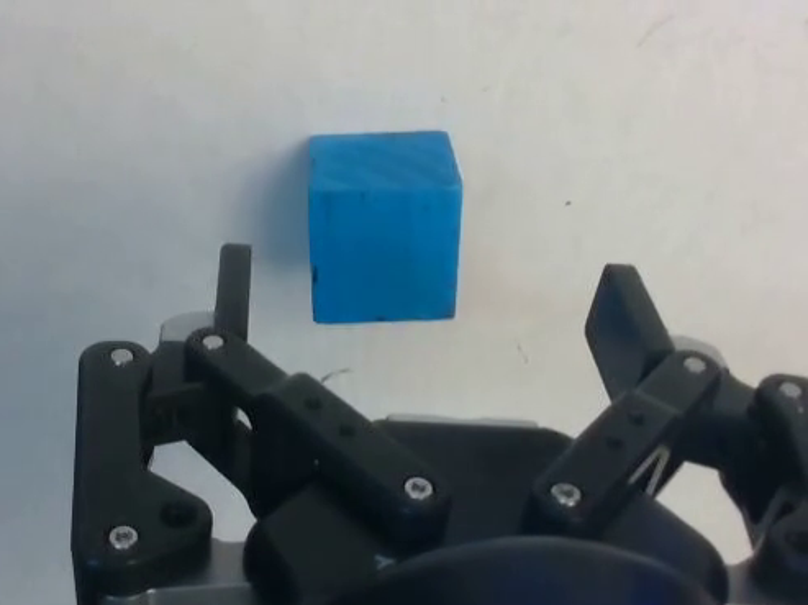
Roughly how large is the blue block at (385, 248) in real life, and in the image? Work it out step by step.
Real size ≈ 6.7 cm
Opposite edges: (385, 133), (385, 320)
Apparent size = 320 - 133 = 187 px
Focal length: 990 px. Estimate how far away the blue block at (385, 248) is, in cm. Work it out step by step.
Distance from the camera = focal length * real size / apparent size = 990 * 6.7 / 187 = 35.5 cm
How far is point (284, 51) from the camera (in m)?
0.341
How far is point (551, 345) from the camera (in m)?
0.405
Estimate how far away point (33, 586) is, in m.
0.493
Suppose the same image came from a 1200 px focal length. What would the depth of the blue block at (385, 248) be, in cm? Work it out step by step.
Distance from the camera = focal length * real size / apparent size = 1200 * 6.7 / 187 = 43.0 cm
